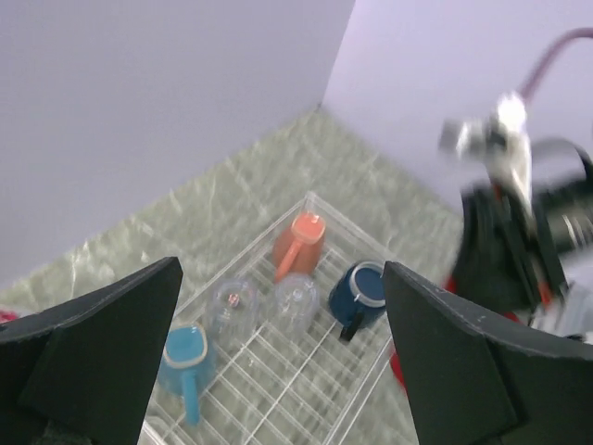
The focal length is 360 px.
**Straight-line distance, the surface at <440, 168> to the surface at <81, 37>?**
About 765mm apart.

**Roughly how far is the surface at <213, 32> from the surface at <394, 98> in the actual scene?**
Close to 475mm.

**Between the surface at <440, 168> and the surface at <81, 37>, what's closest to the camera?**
The surface at <81, 37> is closer to the camera.

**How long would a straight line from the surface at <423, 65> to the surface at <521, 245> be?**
Estimated: 632mm.

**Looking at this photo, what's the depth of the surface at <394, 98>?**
About 863mm.

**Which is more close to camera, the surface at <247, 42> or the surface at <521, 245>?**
The surface at <521, 245> is in front.

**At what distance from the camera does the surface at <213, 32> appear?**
I'd say 557mm.

